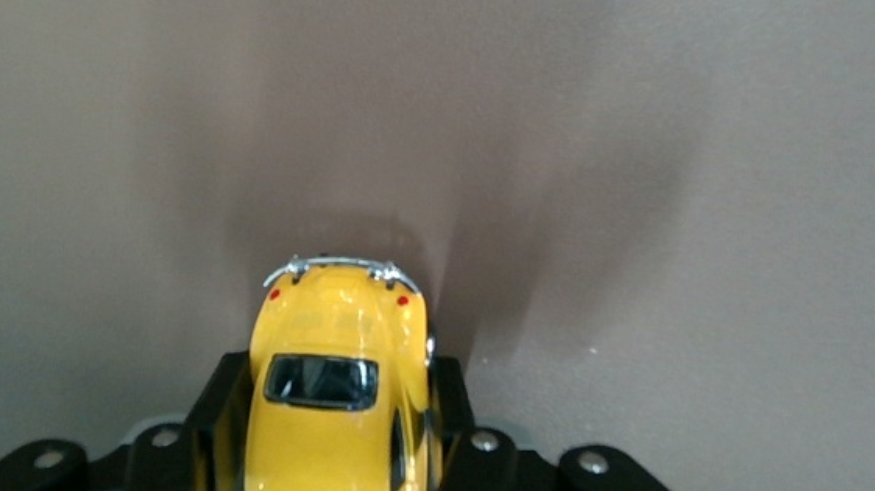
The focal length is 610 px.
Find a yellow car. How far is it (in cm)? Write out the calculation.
Pixel: (340, 448)
Opposite edges: (253, 399), (428, 399)
Size in the image = 428 - 253 = 175 px
Physical size ≈ 4.0 cm
Depth = focal length × physical size / size in the image = 610 × 4.0 / 175 = 13.9 cm
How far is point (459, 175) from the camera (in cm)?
15.2
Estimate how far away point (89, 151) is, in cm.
17.5
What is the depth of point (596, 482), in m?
0.10
